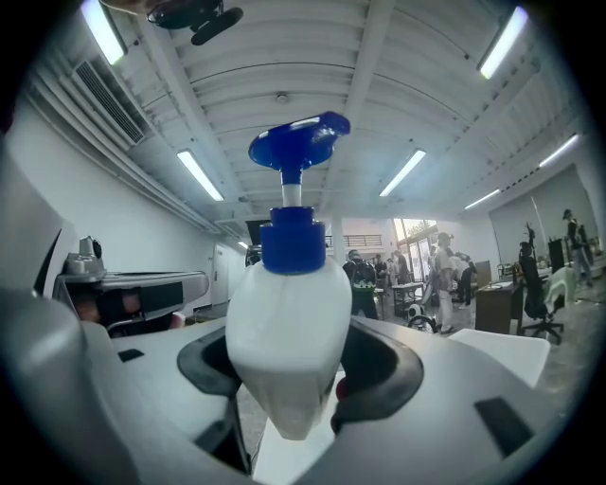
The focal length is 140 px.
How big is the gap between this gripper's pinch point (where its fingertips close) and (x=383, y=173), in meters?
2.903

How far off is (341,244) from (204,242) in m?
3.631

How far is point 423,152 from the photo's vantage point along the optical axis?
1.331 meters

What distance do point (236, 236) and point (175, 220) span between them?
183.9cm

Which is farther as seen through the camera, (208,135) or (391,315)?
(391,315)

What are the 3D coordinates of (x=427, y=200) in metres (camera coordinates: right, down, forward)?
(3.284, -1.133, 3.008)

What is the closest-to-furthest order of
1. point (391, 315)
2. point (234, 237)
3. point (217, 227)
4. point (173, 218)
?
point (173, 218) → point (391, 315) → point (217, 227) → point (234, 237)

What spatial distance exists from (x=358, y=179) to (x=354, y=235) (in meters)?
3.272

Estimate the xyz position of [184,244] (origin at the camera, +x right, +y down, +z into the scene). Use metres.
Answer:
(-2.795, 0.038, 2.811)

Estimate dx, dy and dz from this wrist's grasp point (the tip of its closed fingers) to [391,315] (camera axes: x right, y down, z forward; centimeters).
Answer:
(214.1, 170.3, 282.3)

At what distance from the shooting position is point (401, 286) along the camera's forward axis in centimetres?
286.5

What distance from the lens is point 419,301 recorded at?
2855 mm

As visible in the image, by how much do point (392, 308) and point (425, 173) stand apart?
314.1 centimetres

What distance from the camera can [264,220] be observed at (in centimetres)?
348.7

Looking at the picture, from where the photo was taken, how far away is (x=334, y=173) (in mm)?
2046

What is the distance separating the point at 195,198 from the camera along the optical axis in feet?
8.431

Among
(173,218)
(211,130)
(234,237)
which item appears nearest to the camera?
(211,130)

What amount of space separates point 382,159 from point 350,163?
51.0 centimetres

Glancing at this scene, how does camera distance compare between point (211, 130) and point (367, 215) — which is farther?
point (367, 215)

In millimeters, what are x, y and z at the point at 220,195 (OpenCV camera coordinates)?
(-1368, -787, 2115)

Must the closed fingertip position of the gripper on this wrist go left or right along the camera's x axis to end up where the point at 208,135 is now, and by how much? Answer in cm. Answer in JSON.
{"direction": "left", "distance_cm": 113.3}

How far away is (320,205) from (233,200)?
1895mm

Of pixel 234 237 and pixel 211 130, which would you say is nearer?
pixel 211 130

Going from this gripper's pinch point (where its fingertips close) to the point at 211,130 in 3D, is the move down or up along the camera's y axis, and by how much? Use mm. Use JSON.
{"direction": "up", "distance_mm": 1414}

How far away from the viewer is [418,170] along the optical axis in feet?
6.744

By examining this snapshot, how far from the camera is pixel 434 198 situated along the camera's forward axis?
113.20 inches

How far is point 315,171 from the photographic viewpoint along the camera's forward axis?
225.6cm
